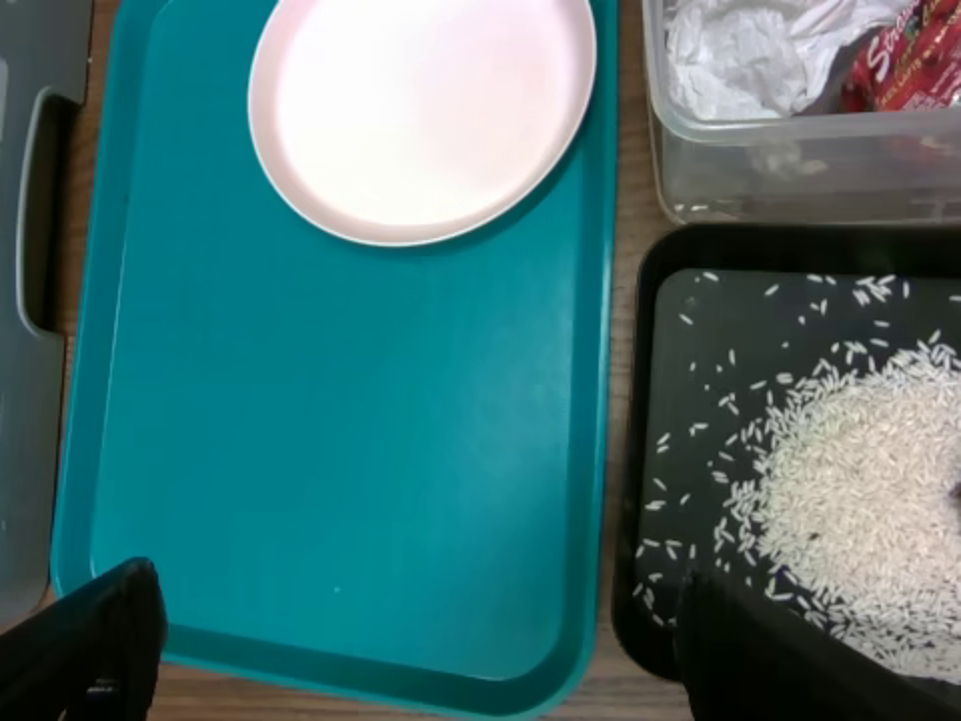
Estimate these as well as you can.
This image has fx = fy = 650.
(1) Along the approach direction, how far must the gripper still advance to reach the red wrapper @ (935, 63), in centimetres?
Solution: 23.1 cm or so.
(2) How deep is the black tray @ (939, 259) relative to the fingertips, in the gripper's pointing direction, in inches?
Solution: Close to 7.7 in.
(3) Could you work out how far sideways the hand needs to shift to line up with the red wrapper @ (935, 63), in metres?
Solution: Roughly 0.220 m right for the red wrapper @ (935, 63).
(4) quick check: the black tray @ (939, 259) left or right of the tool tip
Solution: The answer is right.
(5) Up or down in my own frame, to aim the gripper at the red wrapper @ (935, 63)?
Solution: For pointing at the red wrapper @ (935, 63), the required vertical shift in gripper coordinates is up.
